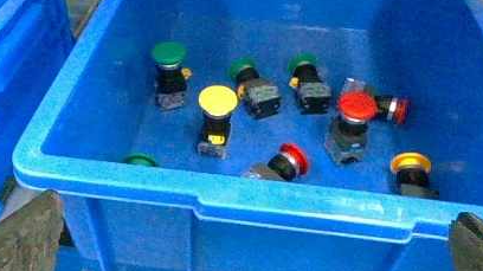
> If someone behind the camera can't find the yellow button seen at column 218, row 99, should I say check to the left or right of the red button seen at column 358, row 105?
left
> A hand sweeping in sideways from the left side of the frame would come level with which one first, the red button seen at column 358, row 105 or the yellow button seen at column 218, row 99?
the yellow button
